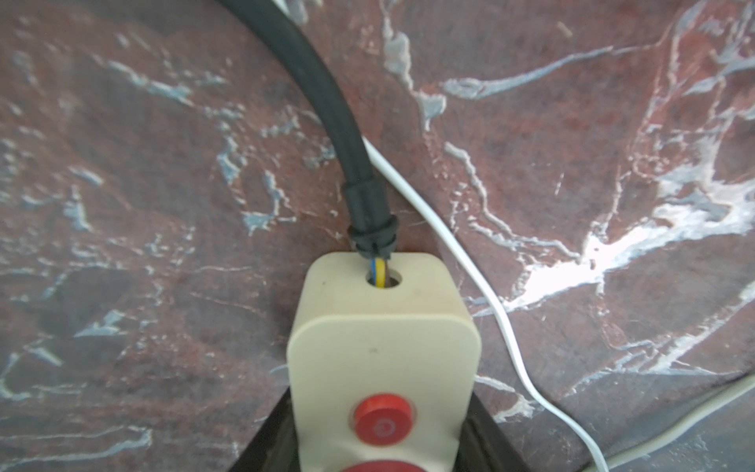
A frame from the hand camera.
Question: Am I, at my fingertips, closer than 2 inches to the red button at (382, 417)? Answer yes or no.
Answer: yes

